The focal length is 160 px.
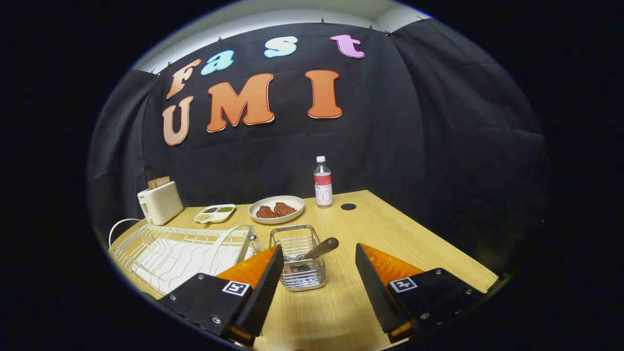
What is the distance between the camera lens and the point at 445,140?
1.668 ft

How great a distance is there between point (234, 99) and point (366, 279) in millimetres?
828

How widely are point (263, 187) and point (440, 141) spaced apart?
2.799 feet

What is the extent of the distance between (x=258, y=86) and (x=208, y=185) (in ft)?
1.954

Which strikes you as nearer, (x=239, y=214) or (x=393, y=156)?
(x=239, y=214)

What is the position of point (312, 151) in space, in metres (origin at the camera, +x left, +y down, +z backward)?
(0.021, -0.148, -0.674)

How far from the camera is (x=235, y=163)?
0.653 metres

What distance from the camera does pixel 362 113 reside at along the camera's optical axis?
64.8 cm

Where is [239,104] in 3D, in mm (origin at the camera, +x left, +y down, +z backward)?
(354, -405, -586)

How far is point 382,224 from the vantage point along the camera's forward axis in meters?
0.373

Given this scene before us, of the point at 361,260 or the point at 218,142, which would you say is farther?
the point at 218,142

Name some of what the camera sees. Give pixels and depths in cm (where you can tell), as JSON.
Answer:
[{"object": "water bottle", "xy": [322, 183]}, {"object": "spoon", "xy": [322, 248], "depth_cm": 12.6}, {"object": "white plate", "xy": [276, 208], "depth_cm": 51.5}, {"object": "white wire dish rack", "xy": [165, 251]}, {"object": "small metal wire basket", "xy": [302, 280]}, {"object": "white toaster", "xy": [160, 202]}]

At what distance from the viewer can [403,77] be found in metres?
0.576

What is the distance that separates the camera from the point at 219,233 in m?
0.270

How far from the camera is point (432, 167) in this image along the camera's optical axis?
2.030 ft

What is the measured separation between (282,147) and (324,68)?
1.623 ft

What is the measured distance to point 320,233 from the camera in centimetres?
37.7

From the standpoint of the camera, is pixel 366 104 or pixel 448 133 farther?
pixel 366 104
